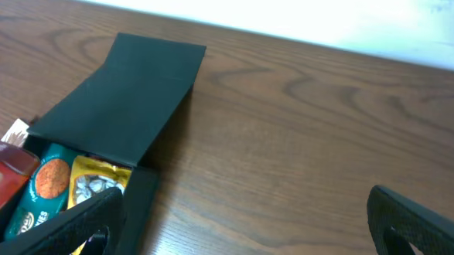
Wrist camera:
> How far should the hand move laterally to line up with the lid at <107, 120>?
8.5 inches left
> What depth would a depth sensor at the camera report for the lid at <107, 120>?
15.6 inches
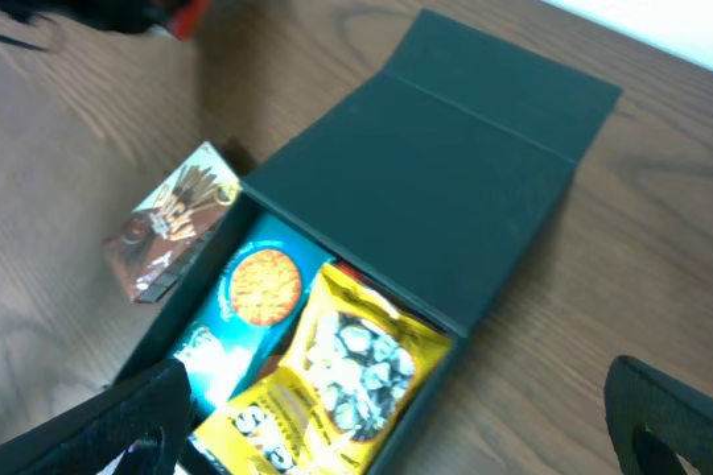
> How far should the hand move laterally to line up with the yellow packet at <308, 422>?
2.3 inches left
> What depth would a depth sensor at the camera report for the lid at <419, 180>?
13.1 inches
